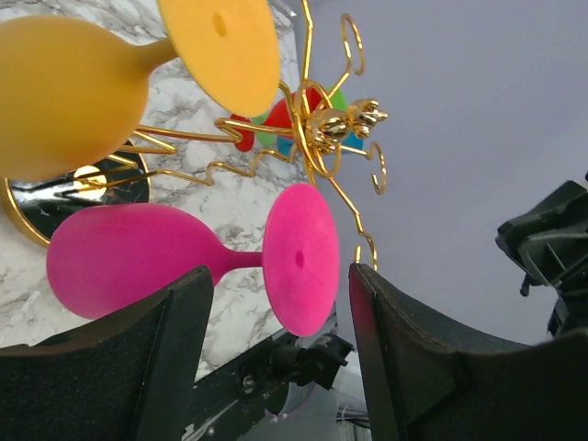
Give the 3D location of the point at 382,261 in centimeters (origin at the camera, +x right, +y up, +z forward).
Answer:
(20.5, -8.7, 86.7)

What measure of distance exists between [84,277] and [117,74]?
0.118 metres

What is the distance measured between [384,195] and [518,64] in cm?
37.0

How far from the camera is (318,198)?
0.631ft

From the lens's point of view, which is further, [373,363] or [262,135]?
[262,135]

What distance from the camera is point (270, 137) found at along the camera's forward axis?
29.22 inches

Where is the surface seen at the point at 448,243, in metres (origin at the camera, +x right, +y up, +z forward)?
(0.334, -0.041, 0.792)

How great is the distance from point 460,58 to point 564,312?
0.562m

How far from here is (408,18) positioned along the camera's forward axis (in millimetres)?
802

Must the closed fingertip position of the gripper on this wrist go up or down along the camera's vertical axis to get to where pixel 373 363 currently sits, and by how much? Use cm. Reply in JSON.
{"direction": "down", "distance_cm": 2.1}

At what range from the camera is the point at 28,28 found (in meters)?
0.162

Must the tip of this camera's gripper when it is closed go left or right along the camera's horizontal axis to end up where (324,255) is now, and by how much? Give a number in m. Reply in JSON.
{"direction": "right", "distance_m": 0.022}

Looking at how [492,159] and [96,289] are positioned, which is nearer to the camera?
[96,289]

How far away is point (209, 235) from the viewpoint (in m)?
0.219

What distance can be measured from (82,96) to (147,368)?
143mm

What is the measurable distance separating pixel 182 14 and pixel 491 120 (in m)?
0.769

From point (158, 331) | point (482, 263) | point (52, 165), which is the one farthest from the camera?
point (482, 263)

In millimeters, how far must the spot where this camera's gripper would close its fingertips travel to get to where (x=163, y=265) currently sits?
87

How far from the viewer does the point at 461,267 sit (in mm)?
783

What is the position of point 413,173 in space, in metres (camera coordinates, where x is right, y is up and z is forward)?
(0.265, 0.119, 0.818)

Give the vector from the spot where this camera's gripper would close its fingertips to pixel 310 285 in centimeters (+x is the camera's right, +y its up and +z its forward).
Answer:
(1.4, -1.2, 3.6)

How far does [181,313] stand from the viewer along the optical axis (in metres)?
0.104

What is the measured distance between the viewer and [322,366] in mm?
598

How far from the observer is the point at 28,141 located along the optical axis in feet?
0.594

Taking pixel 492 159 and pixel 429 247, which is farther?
pixel 429 247

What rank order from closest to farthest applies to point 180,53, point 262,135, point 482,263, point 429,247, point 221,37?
point 180,53 < point 221,37 < point 262,135 < point 482,263 < point 429,247

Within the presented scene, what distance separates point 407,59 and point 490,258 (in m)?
0.476
